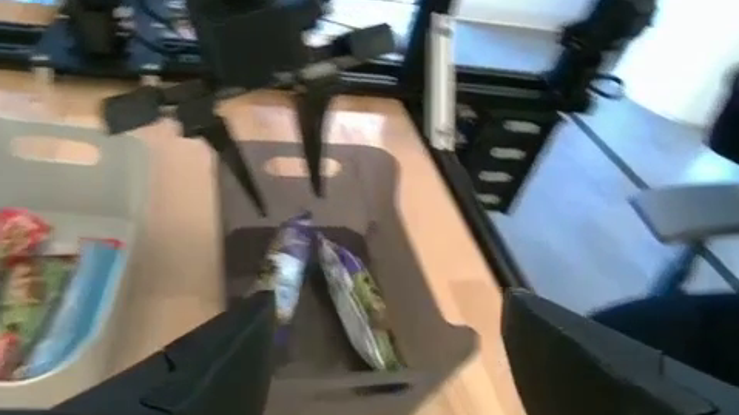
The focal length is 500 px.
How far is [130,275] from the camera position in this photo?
346 mm

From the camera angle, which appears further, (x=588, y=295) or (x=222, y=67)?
(x=588, y=295)

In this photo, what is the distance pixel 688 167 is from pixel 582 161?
535mm

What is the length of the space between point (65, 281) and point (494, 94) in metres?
0.536

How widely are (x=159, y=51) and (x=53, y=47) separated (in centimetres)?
10.5

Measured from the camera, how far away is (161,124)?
0.495m

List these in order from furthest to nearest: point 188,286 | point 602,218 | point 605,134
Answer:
point 605,134 > point 602,218 > point 188,286

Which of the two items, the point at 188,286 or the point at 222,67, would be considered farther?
the point at 188,286

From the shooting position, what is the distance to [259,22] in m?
0.238

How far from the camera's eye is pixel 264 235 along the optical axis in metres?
0.401

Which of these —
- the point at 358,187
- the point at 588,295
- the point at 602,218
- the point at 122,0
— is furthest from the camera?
the point at 602,218

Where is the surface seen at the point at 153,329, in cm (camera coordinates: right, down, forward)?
(-14.5, 8.2, 32.0)

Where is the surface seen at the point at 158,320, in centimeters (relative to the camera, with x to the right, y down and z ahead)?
(-14.4, 7.7, 32.6)

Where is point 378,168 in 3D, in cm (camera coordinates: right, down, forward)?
(0.6, -3.1, 40.5)

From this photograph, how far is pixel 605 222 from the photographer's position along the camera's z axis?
1839 mm

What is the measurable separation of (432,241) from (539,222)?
1.377m

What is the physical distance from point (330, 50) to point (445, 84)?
0.956 feet

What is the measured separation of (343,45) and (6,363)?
10.35 inches

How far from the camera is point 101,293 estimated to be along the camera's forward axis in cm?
29.7

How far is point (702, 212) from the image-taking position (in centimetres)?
69.8

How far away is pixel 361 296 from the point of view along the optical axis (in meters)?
0.339

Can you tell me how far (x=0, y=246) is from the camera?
11.85 inches

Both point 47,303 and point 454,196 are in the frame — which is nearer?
point 47,303
